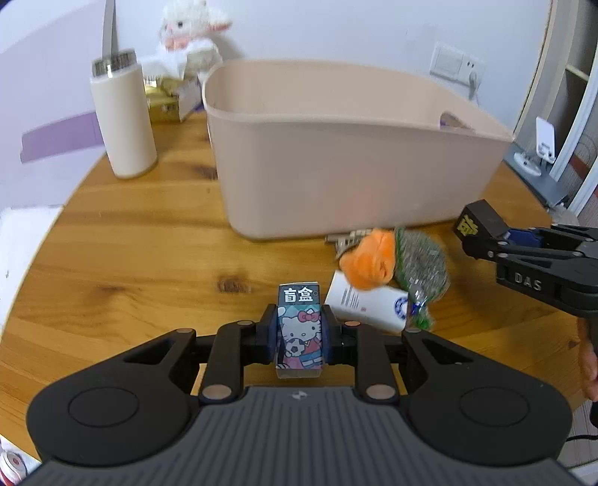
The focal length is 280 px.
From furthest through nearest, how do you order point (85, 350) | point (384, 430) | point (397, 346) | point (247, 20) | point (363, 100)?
point (247, 20) → point (363, 100) → point (85, 350) → point (397, 346) → point (384, 430)

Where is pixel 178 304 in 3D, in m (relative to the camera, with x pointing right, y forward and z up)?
(-0.091, 0.191, -0.046)

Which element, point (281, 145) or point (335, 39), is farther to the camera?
point (335, 39)

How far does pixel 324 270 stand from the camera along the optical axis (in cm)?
22.4

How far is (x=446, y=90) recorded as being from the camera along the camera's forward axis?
294 mm

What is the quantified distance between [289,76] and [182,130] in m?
0.194

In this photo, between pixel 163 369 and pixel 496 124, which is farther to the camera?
pixel 496 124

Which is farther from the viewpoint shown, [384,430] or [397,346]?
[397,346]

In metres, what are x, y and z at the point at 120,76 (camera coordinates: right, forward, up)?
(-0.186, 0.204, 0.171)

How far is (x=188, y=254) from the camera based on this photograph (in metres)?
0.223

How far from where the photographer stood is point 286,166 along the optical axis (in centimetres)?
17.3

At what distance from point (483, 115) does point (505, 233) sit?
15.8 centimetres

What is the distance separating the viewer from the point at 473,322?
197 millimetres

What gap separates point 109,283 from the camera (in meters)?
0.194

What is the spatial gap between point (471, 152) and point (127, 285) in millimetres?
304

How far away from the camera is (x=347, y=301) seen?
18.8 centimetres

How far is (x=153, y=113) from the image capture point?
387 millimetres

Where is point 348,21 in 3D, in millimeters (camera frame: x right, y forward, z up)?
(107, 472, 496)

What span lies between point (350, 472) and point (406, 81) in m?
0.416

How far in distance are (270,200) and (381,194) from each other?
86 millimetres

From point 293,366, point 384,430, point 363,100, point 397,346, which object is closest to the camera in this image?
point 384,430

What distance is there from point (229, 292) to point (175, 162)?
0.209 metres

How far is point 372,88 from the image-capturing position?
1.073 feet
